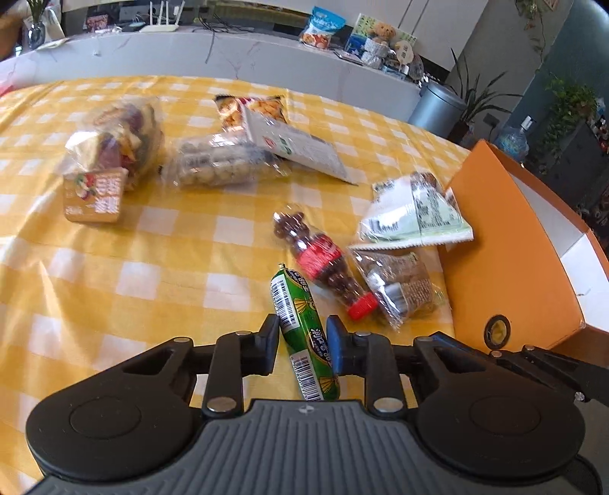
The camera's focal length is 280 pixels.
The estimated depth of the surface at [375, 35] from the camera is 1.193 m.
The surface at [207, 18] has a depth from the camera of 1.060 m.
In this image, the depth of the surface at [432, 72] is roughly 1.438 m.
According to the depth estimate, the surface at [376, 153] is 0.363 m from the camera.
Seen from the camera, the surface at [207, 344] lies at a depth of 0.157 m.
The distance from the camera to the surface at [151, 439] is 0.044 m.
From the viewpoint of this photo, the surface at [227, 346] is 0.093 m away.
